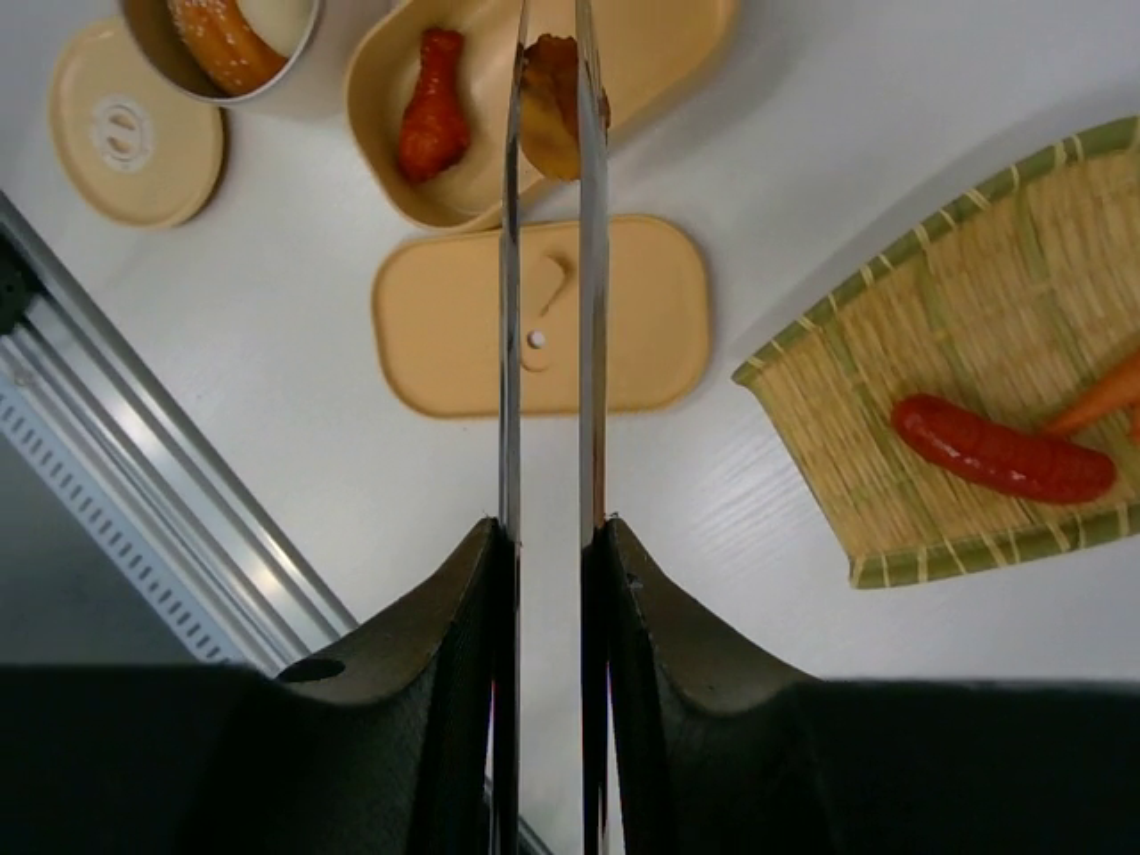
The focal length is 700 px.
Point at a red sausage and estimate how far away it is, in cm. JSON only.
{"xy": [1051, 471], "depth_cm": 29.7}
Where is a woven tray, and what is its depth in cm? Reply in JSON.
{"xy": [994, 310], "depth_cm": 31.5}
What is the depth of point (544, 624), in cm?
43.1
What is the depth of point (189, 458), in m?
0.472
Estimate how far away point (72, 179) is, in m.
0.418
